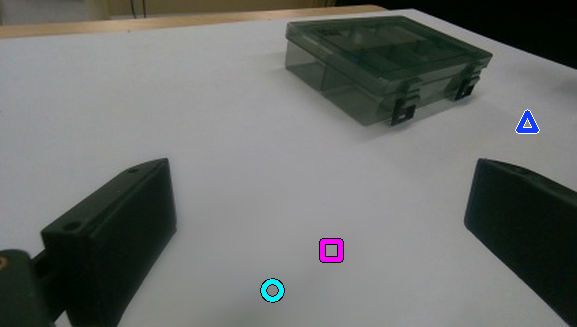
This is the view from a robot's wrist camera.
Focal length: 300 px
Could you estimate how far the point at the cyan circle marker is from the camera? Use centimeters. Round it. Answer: 14 cm.
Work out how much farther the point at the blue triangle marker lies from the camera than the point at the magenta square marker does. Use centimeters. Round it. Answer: 15 cm.
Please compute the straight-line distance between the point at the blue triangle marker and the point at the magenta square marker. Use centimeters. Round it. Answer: 29 cm.
